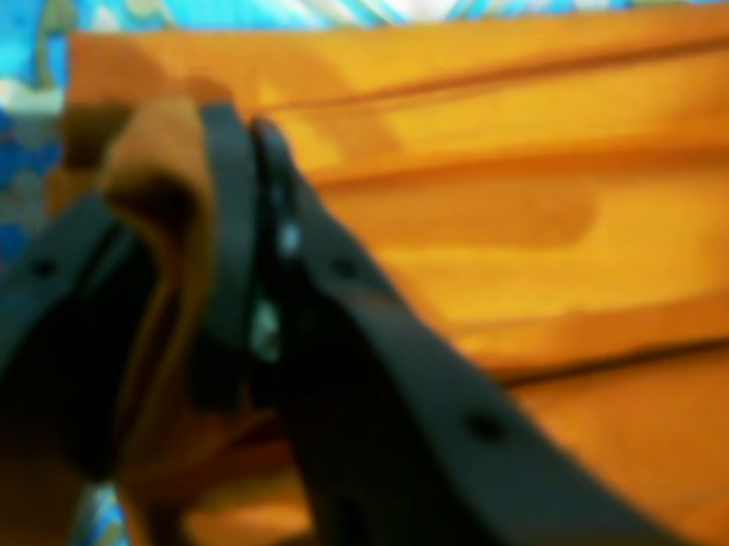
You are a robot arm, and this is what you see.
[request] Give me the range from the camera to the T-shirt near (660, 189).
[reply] Depth: 14.5 cm.
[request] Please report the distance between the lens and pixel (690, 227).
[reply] Around 14.8 cm.
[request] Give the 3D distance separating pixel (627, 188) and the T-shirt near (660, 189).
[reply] Roughly 0.7 cm.
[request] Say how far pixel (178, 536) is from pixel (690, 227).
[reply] 11.6 cm
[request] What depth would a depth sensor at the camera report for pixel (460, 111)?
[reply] I'd say 13.0 cm.
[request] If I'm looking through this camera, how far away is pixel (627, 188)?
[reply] Depth: 14.3 cm.
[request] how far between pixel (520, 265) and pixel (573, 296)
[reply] The distance is about 1.3 cm.
